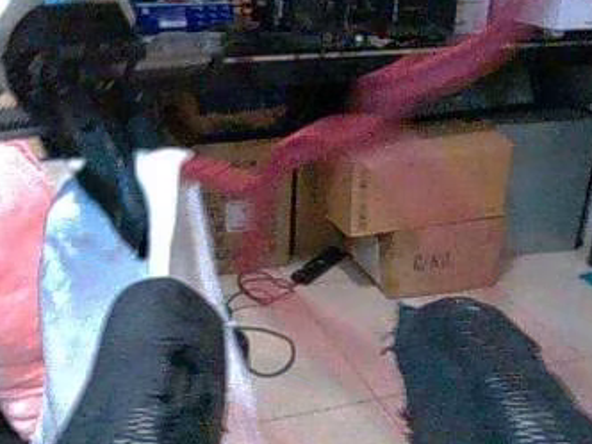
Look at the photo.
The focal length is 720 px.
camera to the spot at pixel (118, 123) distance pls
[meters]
approx. 0.276 m

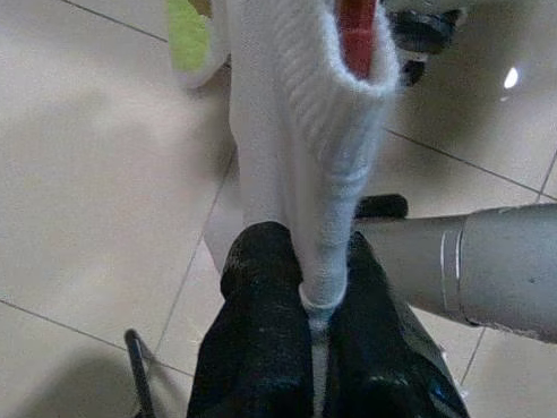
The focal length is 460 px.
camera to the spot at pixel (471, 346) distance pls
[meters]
approx. 0.841 m

